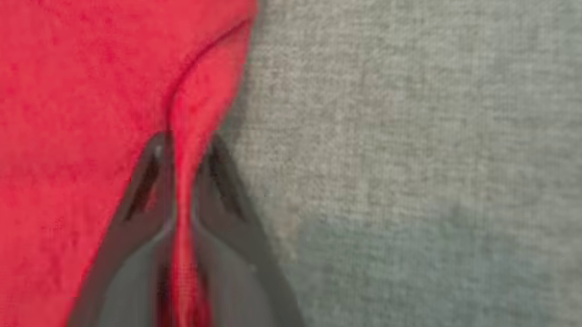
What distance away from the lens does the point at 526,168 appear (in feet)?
0.319

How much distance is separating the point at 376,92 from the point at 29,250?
0.074 metres

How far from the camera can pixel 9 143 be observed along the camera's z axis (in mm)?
99

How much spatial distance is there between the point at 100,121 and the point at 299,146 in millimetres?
41

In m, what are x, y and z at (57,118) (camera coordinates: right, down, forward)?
(-0.049, -0.009, 0.101)

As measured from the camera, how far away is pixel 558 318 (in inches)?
3.68

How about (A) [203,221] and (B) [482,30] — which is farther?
(B) [482,30]

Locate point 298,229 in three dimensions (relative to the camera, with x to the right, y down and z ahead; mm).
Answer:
(1, 12, 98)

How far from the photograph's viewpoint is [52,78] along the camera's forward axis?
0.102 meters

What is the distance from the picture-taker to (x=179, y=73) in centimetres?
9.9

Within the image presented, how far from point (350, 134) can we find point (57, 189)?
0.059m

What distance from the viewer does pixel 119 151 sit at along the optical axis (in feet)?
0.334

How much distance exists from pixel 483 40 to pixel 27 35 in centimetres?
9.0

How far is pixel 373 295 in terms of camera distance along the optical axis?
96 millimetres

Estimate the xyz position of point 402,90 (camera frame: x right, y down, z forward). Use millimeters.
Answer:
(20, -14, 101)

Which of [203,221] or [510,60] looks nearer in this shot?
[203,221]

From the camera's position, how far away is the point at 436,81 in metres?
0.100

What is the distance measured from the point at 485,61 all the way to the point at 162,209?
0.063 m

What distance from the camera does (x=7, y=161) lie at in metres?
0.099
